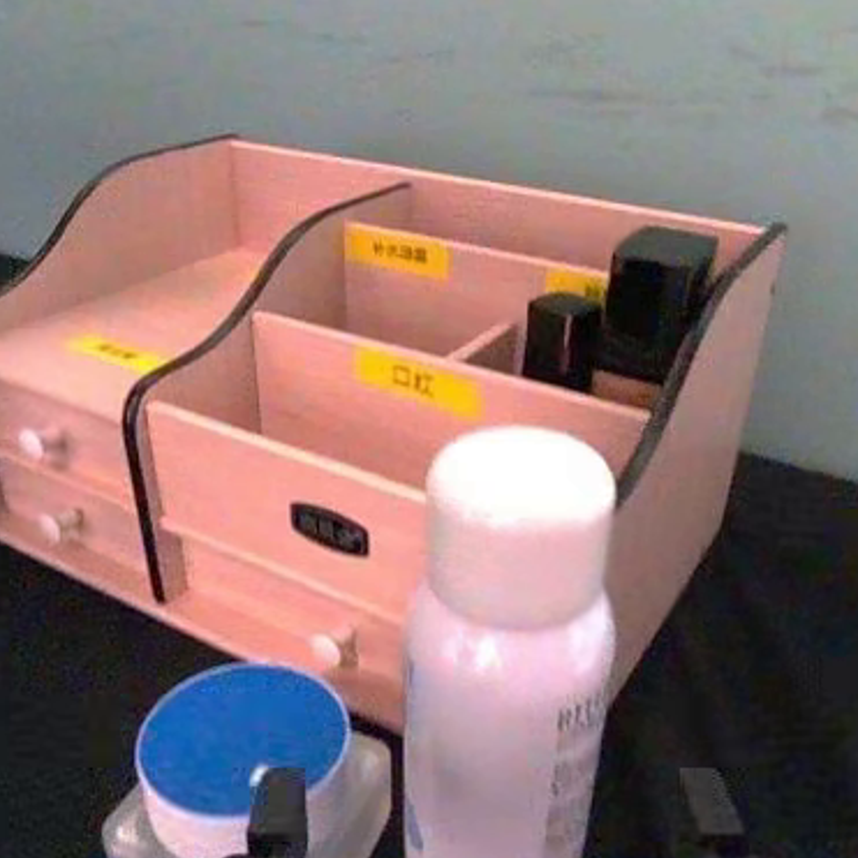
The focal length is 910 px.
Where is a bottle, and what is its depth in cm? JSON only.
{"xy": [512, 614], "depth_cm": 16.7}
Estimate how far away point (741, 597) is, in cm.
37.1
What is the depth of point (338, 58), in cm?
50.5
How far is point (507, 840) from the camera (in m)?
0.196
